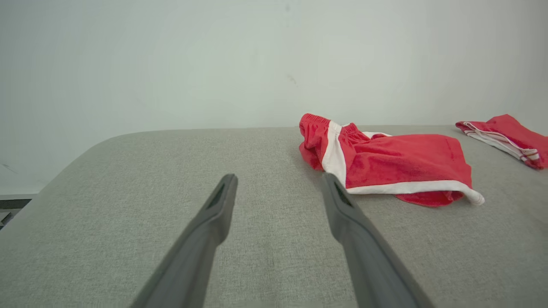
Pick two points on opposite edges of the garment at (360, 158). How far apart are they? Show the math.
Physical size: about 23.5 cm
Opposite edges: (300, 148), (470, 176)
Apparent size = sqrt((470 - 300)^2 + (176 - 148)^2) = 172 px
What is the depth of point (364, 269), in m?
0.063
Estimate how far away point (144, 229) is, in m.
0.226
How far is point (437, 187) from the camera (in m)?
0.246
